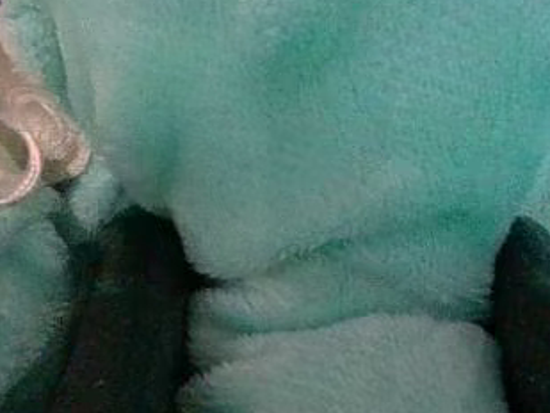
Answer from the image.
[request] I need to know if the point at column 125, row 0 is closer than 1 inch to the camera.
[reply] nope
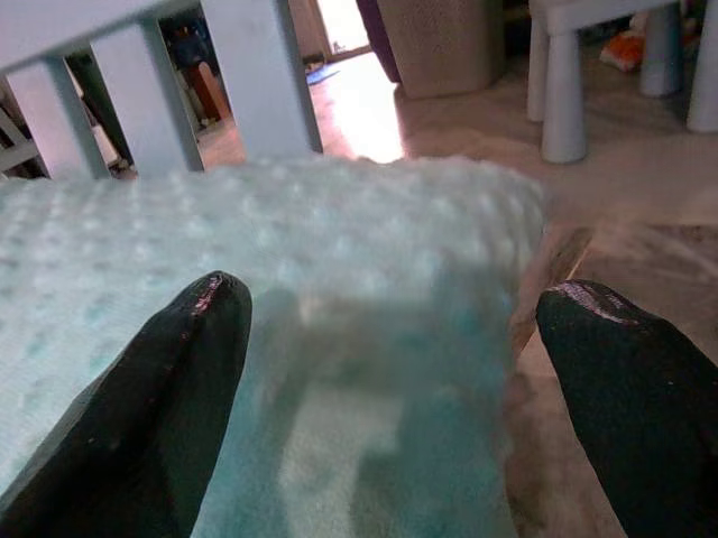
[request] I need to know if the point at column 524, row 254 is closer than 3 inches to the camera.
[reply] nope
